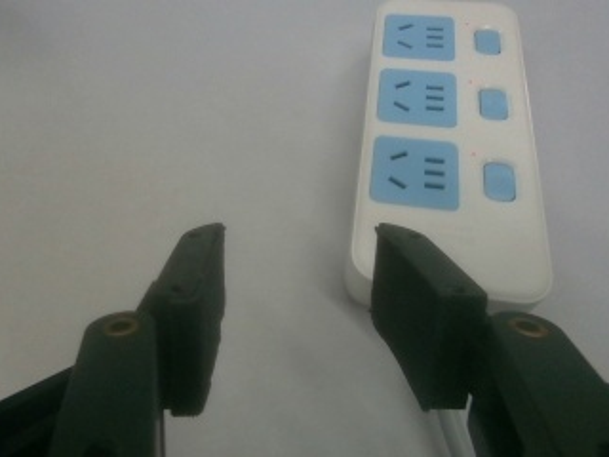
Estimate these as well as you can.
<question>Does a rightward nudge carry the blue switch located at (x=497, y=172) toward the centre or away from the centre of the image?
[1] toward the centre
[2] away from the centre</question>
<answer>2</answer>
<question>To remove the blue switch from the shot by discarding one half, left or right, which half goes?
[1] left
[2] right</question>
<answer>2</answer>
